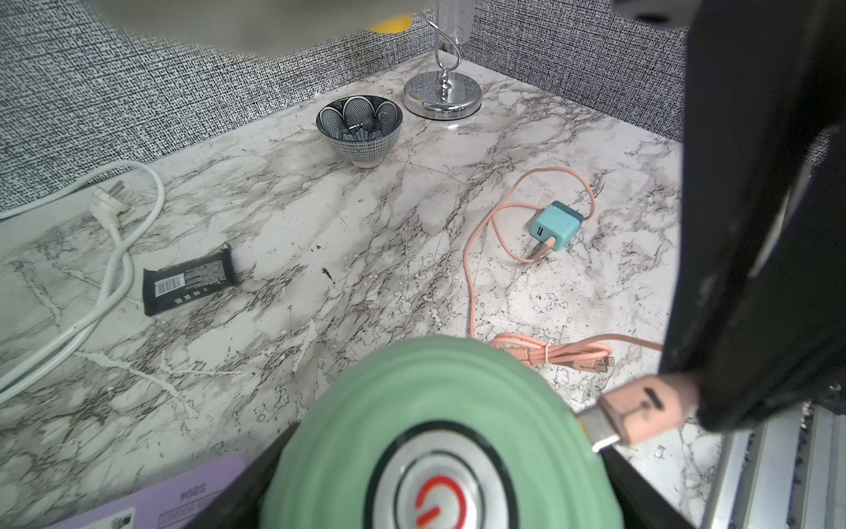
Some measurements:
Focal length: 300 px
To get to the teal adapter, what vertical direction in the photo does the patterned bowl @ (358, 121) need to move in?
Down

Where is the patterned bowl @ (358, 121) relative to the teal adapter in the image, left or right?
Left

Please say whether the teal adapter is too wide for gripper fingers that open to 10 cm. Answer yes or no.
No

